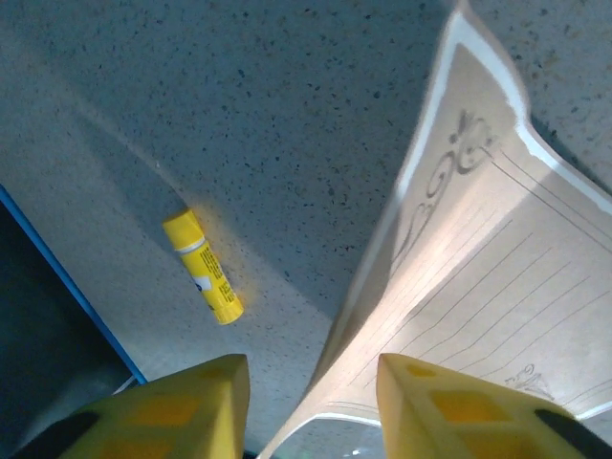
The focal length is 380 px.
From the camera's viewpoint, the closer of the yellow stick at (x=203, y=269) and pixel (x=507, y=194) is pixel (x=507, y=194).
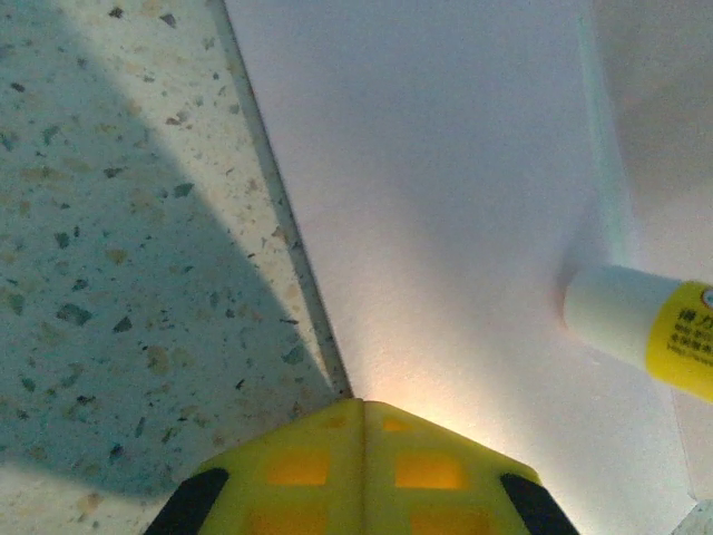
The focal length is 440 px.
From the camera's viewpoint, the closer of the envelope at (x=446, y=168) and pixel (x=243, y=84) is pixel (x=243, y=84).
